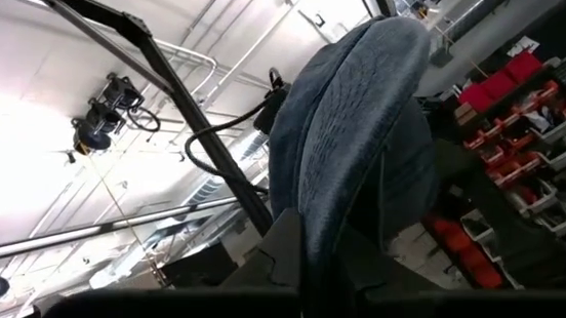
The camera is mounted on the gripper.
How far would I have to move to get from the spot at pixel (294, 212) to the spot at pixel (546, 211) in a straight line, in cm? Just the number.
222.0
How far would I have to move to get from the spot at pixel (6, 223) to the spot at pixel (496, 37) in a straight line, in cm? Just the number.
589.1
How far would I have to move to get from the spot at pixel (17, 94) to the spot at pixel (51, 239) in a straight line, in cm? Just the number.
203.9
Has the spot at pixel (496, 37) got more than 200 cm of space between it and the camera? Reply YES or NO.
YES
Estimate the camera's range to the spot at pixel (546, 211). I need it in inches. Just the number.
70.8
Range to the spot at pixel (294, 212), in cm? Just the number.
9.9
